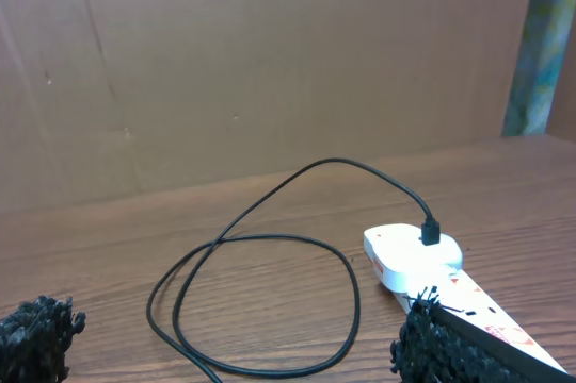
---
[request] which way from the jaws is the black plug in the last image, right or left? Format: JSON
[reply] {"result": "right"}
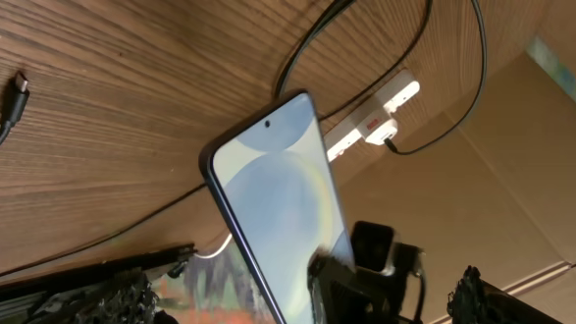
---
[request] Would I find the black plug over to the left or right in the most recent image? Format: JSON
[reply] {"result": "left"}
